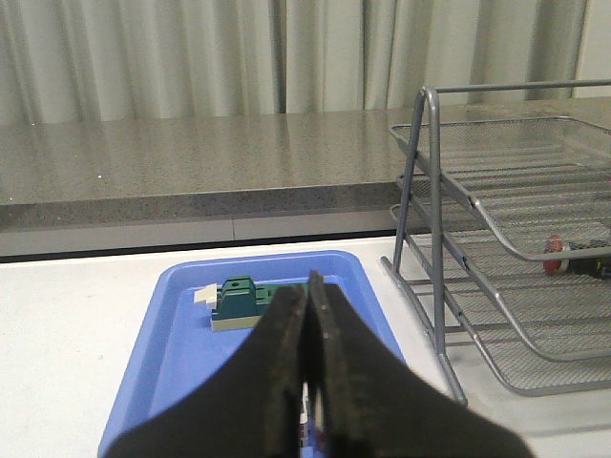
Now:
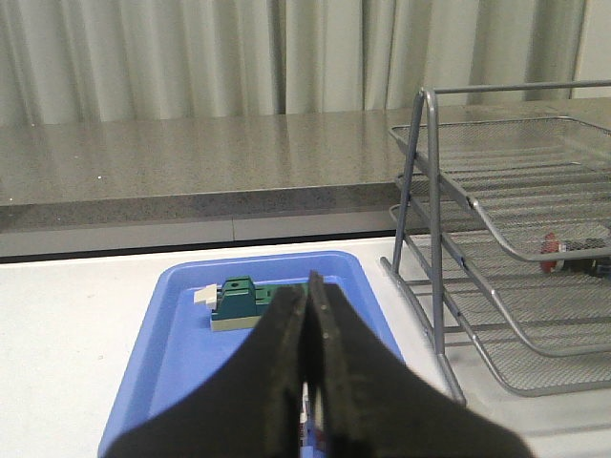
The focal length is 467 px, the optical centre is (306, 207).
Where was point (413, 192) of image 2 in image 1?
[414, 191]
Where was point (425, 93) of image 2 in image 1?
[426, 92]
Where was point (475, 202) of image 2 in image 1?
[477, 202]
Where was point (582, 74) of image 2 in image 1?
[583, 74]
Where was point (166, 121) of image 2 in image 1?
[166, 120]
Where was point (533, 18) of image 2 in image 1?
[533, 17]
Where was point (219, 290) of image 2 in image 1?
[219, 290]
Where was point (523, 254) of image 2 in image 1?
[525, 253]
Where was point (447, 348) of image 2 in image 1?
[448, 348]
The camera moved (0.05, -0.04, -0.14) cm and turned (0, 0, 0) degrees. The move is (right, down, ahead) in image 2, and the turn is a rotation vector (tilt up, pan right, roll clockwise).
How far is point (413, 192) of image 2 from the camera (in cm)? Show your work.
Same point in image 1: (414, 191)
Lens distortion: small
With the camera's turn undone = (414, 191) rotated by (0, 0, 0) degrees = (414, 191)
Shift in x = 414 - 413 = 1 px, too small to triangulate
Depth by eye ≈ 56.3 cm
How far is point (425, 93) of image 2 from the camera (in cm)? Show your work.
Same point in image 1: (426, 92)
Lens distortion: small
With the camera's turn undone = (426, 92) rotated by (0, 0, 0) degrees = (426, 92)
Shift in x = 426 - 425 = 1 px, too small to triangulate
Depth by eye ≈ 45.1 cm
